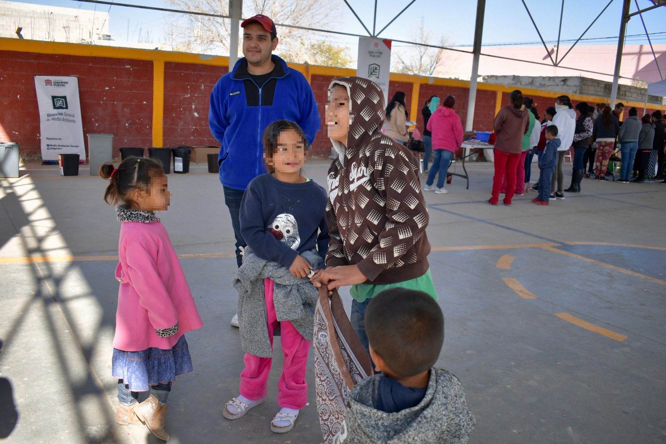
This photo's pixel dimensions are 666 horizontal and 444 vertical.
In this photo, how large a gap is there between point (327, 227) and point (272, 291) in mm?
394

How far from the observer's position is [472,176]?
1166cm

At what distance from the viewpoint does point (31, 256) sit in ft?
13.7

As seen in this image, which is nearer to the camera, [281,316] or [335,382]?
[335,382]

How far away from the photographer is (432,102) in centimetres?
1073

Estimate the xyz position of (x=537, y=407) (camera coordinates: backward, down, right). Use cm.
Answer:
(-258, 97, 107)

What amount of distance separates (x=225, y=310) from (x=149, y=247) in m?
1.54

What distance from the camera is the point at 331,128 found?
74.1 inches

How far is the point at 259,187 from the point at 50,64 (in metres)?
9.60

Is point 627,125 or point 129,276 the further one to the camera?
point 627,125

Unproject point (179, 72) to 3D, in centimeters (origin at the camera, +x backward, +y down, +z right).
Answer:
(-1120, -339, -349)

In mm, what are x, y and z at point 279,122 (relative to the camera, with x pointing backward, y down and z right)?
(-2248, -454, -243)

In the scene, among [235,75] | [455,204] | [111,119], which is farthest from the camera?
[111,119]

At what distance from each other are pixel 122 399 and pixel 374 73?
9149 millimetres

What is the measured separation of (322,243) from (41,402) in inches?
59.7

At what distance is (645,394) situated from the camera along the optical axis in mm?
2754

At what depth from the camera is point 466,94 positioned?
16.4m

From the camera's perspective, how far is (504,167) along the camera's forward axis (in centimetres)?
798

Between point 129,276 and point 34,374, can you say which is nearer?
point 129,276

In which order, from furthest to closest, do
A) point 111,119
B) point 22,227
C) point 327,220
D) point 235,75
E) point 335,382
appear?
point 111,119 > point 22,227 > point 235,75 > point 327,220 > point 335,382

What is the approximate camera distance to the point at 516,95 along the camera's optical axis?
7.84 metres

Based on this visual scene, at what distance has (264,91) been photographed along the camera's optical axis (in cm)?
296

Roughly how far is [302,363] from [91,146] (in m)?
7.91
